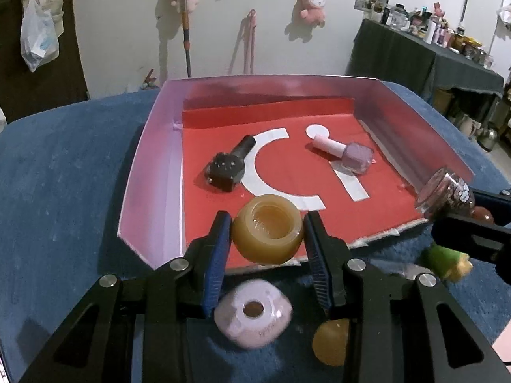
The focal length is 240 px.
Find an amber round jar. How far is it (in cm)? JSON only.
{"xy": [268, 229], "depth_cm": 11.2}
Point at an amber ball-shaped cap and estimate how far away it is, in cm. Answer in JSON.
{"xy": [331, 342], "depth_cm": 11.9}
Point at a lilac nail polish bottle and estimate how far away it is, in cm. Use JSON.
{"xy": [347, 152], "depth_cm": 27.5}
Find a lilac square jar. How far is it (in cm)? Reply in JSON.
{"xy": [254, 314], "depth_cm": 13.5}
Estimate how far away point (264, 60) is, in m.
1.458
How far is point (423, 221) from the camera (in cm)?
17.9
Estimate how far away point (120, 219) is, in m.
0.127
